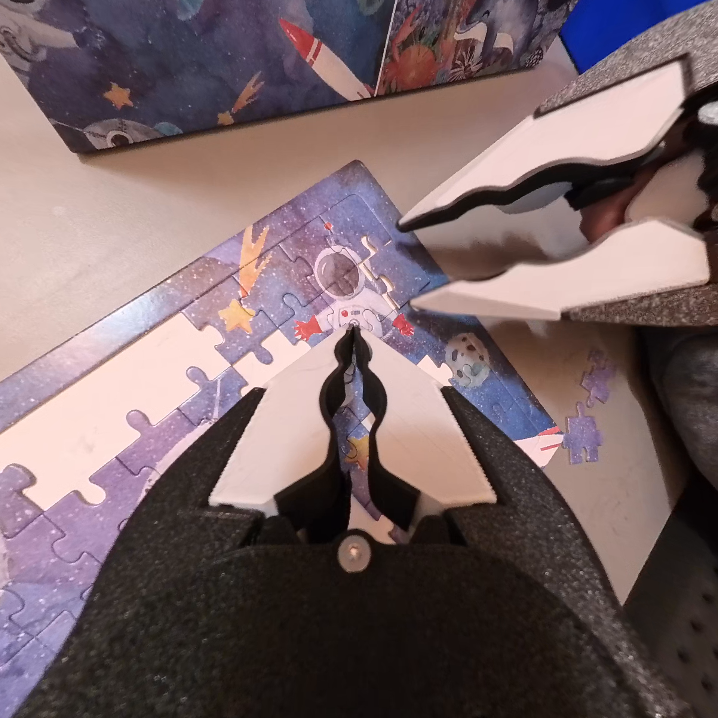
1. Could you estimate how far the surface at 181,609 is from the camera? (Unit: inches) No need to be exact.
2
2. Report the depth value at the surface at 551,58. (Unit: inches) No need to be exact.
9
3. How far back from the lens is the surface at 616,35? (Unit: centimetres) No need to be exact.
22
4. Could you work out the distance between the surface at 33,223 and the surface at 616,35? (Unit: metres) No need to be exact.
0.37
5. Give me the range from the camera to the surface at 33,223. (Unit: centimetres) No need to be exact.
12
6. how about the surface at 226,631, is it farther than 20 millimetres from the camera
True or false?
true
